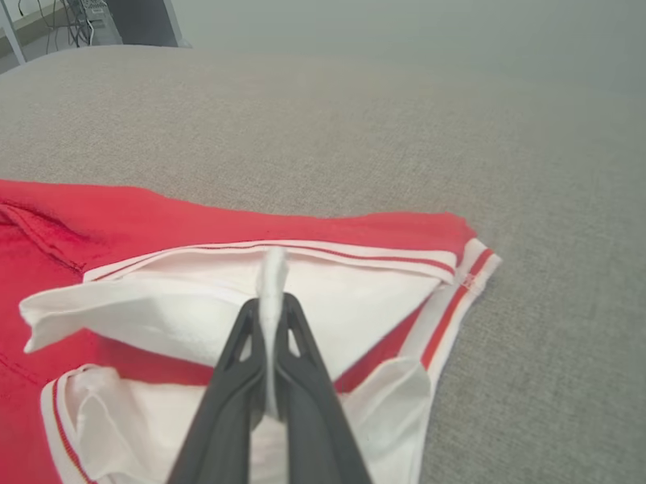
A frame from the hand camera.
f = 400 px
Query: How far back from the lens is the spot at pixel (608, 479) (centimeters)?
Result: 12.5 centimeters.
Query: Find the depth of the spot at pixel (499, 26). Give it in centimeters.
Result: 57.4 centimeters.
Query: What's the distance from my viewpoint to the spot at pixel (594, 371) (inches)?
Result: 5.9 inches.
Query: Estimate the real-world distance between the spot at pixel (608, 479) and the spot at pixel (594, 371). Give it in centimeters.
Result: 3.6 centimeters.
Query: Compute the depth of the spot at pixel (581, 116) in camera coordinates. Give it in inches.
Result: 10.6 inches.
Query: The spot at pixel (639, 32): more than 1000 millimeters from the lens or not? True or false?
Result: False.
